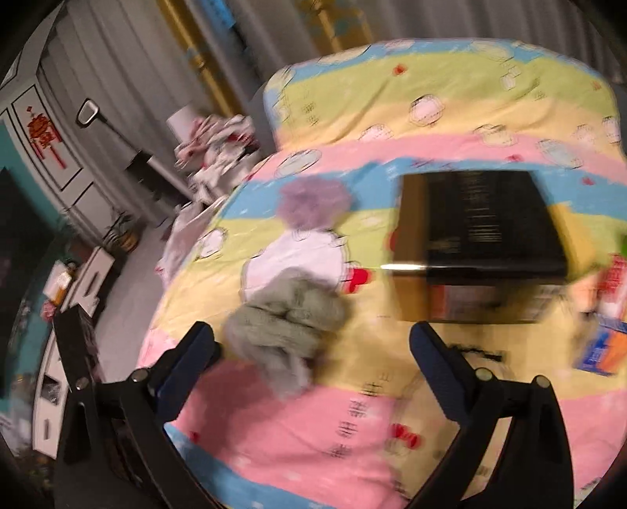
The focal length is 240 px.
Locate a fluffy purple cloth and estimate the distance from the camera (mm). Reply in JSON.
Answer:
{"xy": [314, 200], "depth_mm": 331}

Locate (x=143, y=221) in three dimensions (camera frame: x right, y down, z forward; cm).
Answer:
(-158.9, -32.2, 180.6)

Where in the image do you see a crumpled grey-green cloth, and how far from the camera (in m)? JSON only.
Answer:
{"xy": [286, 325], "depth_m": 0.212}

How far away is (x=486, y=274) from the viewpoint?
12.8 centimetres

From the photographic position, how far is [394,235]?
176 millimetres

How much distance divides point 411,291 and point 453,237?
0.169 feet

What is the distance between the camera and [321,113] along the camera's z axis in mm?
506

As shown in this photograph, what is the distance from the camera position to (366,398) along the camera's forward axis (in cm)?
18.5

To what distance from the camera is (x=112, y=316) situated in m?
1.322

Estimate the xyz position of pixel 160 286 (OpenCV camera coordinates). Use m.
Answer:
(-0.961, 0.188, 1.273)

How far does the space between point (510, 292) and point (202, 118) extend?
2.589 feet

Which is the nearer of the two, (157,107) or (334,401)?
(334,401)

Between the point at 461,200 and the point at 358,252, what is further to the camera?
the point at 358,252

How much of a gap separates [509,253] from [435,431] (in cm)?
15.0

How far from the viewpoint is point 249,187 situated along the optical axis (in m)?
0.493

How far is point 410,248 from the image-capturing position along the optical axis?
0.161m

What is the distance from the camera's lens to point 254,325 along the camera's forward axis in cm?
22.0

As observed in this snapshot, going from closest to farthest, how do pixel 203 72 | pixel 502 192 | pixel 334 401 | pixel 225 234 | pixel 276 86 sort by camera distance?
pixel 502 192, pixel 334 401, pixel 225 234, pixel 276 86, pixel 203 72

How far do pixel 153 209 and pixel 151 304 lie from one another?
2.859ft
